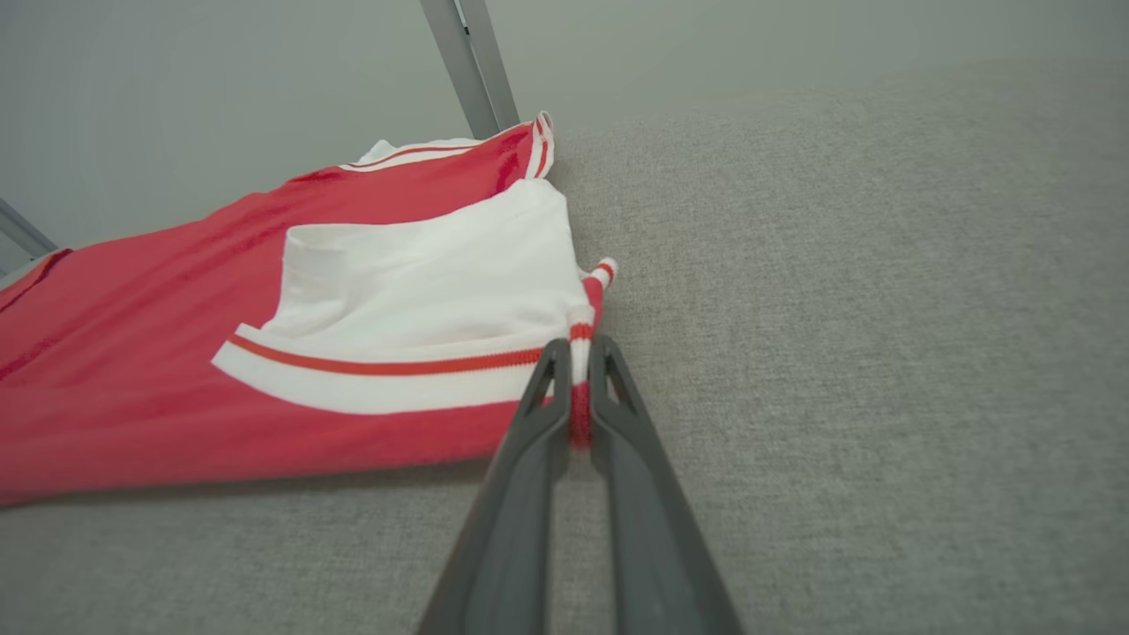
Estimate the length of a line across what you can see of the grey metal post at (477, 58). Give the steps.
Physical span ≈ 7.5 cm
Edges: (447, 71), (499, 50)
Span in the image = sqrt((499 - 447)^2 + (71 - 50)^2) = 56 px
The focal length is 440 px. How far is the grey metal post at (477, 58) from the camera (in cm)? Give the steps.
Depth = focal length * physical span / span in the image = 440 * 7.5 / 56 = 58.9 cm
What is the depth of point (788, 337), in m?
0.137
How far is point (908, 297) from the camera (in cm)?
13.8
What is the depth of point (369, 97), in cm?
59.9
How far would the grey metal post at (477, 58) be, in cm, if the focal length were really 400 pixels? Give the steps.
Depth = focal length * physical span / span in the image = 400 * 7.5 / 56 = 53.6 cm
